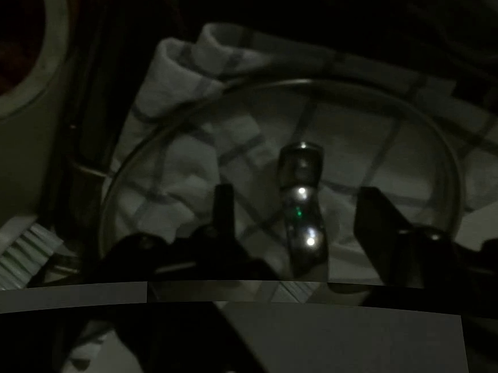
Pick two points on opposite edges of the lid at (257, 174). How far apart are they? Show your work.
True span ~ 14.7 cm
Edge pixels: (123, 164), (462, 190)
Span in the image = sqrt((462 - 123)**2 + (190 - 164)**2) = 340 px
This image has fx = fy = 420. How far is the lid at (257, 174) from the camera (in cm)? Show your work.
Depth = focal length * true span / span in the image = 420 * 14.7 / 340 = 18.2 cm
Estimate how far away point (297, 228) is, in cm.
16.2
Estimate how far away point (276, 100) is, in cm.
15.6
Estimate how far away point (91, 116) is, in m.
0.183
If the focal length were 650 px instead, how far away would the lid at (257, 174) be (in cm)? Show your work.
Depth = focal length * true span / span in the image = 650 * 14.7 / 340 = 28.1 cm
